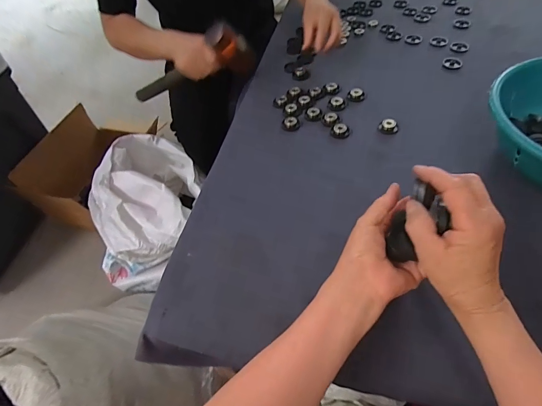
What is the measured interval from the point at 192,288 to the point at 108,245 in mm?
550

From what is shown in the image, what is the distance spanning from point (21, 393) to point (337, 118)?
65.8 cm

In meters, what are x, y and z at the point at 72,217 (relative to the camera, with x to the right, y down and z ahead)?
(-0.705, 0.052, 1.189)

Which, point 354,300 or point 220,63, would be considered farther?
point 220,63

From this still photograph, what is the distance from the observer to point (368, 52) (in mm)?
748

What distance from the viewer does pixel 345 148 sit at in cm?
56.9

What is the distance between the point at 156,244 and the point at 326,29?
0.622 metres

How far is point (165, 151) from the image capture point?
1.037 meters

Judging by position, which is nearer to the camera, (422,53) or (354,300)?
(354,300)

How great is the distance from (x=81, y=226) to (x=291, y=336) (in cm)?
114.8

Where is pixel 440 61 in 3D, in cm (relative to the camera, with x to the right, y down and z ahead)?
(34.9, -29.1, 69.1)

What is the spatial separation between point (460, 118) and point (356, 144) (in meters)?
0.177

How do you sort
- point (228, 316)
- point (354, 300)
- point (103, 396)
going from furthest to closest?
point (103, 396)
point (228, 316)
point (354, 300)

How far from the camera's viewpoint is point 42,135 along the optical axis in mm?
1229

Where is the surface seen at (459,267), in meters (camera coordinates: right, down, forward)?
(0.156, 0.053, 0.278)

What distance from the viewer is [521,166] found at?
46.0cm

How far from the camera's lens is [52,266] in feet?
3.786

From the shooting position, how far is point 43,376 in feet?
1.621

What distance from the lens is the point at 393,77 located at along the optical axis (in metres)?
0.680

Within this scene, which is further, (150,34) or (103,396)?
(150,34)

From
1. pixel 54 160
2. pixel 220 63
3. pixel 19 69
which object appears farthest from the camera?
pixel 19 69

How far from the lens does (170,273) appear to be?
44.2cm

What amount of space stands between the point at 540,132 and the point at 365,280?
0.407m
